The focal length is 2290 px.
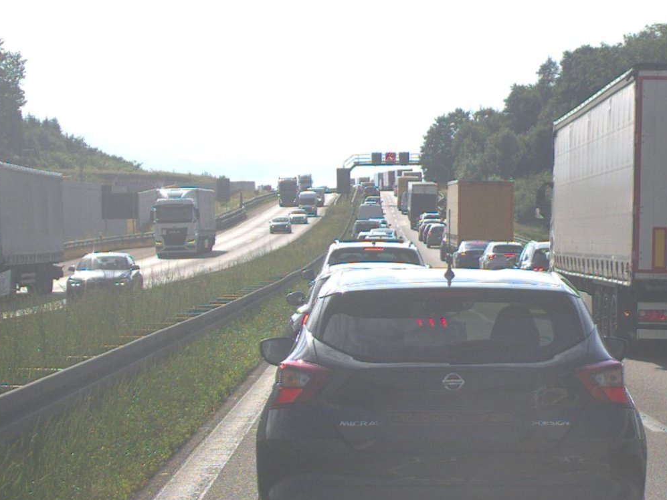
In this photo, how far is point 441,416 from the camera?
9.81 m

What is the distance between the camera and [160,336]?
21.8 meters

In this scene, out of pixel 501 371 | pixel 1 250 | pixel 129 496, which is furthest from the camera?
pixel 1 250

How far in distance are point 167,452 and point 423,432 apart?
675 cm

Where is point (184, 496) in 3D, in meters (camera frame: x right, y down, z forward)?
(-0.94, 1.54, 14.39)

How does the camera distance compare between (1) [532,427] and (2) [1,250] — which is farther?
(2) [1,250]

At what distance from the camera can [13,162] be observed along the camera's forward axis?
67644 millimetres

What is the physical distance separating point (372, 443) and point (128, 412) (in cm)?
601

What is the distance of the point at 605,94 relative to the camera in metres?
30.6

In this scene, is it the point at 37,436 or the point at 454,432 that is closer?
the point at 454,432

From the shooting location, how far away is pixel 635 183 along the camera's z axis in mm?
32360

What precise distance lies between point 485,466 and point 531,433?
271 mm

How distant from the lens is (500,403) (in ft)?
31.7

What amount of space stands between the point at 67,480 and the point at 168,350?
31.9 ft

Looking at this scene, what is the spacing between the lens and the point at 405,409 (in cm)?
958

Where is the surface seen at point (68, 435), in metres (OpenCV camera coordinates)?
(-1.55, 1.08, 13.48)

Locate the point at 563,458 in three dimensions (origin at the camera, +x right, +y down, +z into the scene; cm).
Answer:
(98, 88, 971)

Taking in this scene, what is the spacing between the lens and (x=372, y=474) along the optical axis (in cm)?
980

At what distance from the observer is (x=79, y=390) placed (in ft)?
51.5

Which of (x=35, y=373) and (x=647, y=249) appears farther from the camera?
(x=647, y=249)

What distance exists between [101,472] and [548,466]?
14.3ft

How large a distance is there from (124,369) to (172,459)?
238cm

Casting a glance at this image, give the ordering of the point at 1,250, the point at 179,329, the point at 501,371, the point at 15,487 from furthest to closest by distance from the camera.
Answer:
1. the point at 1,250
2. the point at 179,329
3. the point at 15,487
4. the point at 501,371
